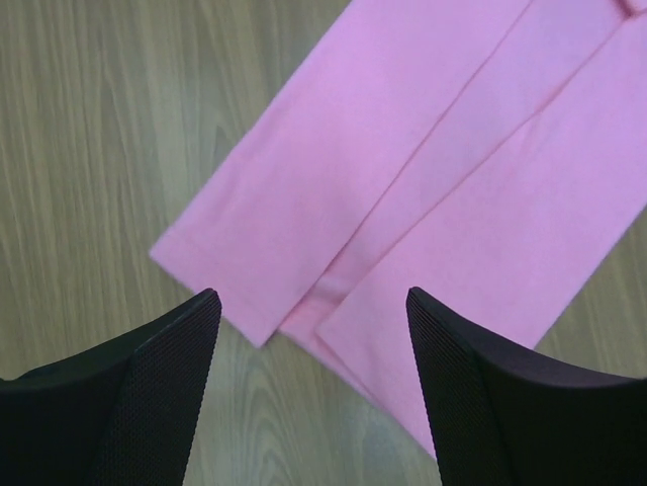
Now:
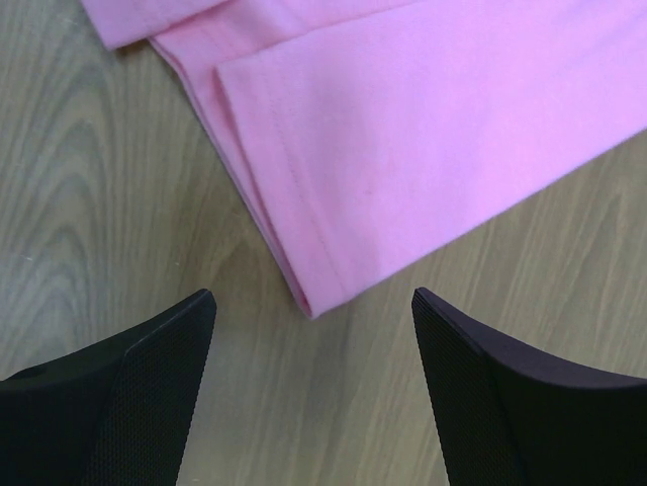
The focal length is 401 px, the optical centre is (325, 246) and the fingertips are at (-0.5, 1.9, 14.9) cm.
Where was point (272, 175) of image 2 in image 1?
[369, 374]
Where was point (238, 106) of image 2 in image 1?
[333, 344]
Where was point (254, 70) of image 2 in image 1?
[336, 323]
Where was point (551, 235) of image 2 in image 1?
[614, 316]
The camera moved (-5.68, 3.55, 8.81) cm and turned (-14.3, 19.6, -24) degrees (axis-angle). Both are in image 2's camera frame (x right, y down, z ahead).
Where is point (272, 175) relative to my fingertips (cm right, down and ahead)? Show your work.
In image 1: (369, 374)
Lens distortion: small
Corrected for the turn = (369, 374) rotated by (14.3, -19.6, 24) degrees = (199, 253)
Shift in y = 253 − 175 = 78 px
Pixels from centre = 253 − 246 = 7 px
Depth = (focal length × move down − pixels from centre × move ahead) ÷ shift = (401 × 3.55 − 7 × 8.81) ÷ 78 = (1423.55 − 61.67) ÷ 78 = 1361.88 ÷ 78 = 17.5 cm
Right of the camera = (x − centre x) × depth ÷ focal length = (272 − 325) × 17.5 ÷ 401 = -2.3 cm
Down from the camera = (y − centre y) × depth ÷ focal length = (175 − 246) × 17.5 ÷ 401 = -3.1 cm
From the fingertips = (right, down, depth) − fingertips = (-2.3, -3.1, 17.5) − (-0.5, 1.9, 14.9) = (-1.8, -5.0, 2.6) cm
Between the fingers? no
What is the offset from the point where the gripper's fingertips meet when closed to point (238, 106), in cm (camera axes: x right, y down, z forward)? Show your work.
In image 1: (333, 344)
Lens distortion: small
Corrected for the turn = (333, 344) rotated by (14.3, -19.6, 24) degrees = (174, 212)
Shift in y = 212 − 106 = 106 px
Pixels from centre = 212 − 246 = -34 px
Depth = (focal length × move down − pixels from centre × move ahead) ÷ shift = (401 × 3.55 − (-34) × 8.81) ÷ 106 = (1423.55 − (-299.54)) ÷ 106 = 1723.09 ÷ 106 = 16.3 cm
Right of the camera = (x − centre x) × depth ÷ focal length = (238 − 325) × 16.3 ÷ 401 = -3.5 cm
Down from the camera = (y − centre y) × depth ÷ focal length = (106 − 246) × 16.3 ÷ 401 = -5.7 cm
From the fingertips = (right, down, depth) − fingertips = (-3.5, -5.7, 16.3) − (-0.5, 1.9, 14.9) = (-3.0, -7.6, 1.4) cm
Between the fingers? no
